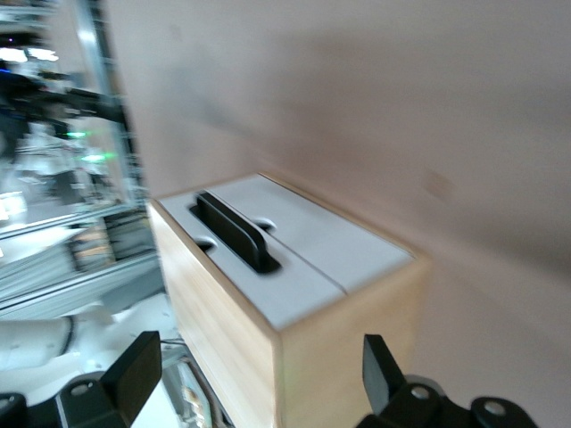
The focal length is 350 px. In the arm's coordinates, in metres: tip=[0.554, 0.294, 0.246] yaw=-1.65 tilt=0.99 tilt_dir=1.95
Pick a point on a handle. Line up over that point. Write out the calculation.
Handle: pixel (228, 226)
Where the gripper would land: (504, 203)
Error right in the image ≈ -0.206 m
Error up in the image ≈ -0.062 m
Image right, in the arm's axes = (cos(yaw), sin(yaw)) = (cos(-1.65), sin(-1.65)) = (-0.079, -0.997)
Image up, in the arm's axes = (-sin(yaw), cos(yaw)) = (0.997, -0.079)
Move = error right × image right + error up × image up = -0.206 × (-0.079, -0.997) + (-0.062) × (0.997, -0.079) = (-0.046, 0.210) m
New position = tip + move = (0.554, 0.294) + (-0.046, 0.210) = (0.508, 0.504) m
Distance to move = √((-0.046)² + 0.210²) = 0.215 m
Already lined up (within 0.02 m)? 0.215 ≥ 0.02, so no
